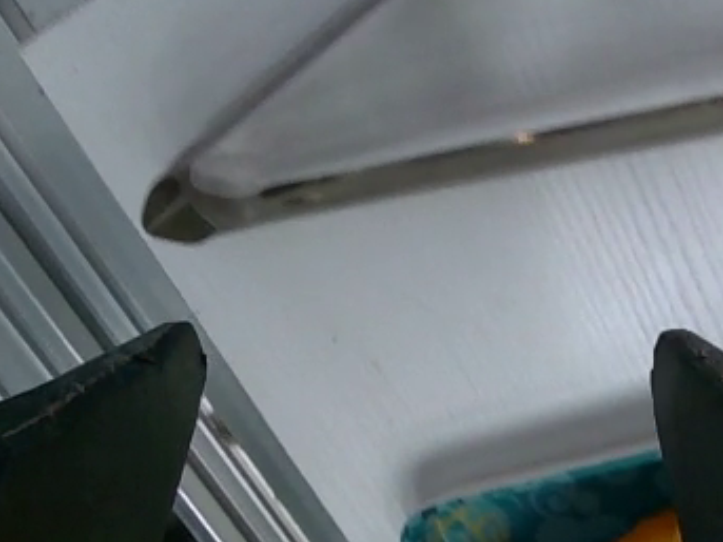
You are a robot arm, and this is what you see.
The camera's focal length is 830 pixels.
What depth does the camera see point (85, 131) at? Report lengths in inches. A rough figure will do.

roughly 10 inches

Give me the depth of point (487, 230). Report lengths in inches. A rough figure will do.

roughly 8 inches

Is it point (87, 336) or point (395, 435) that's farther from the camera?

point (87, 336)

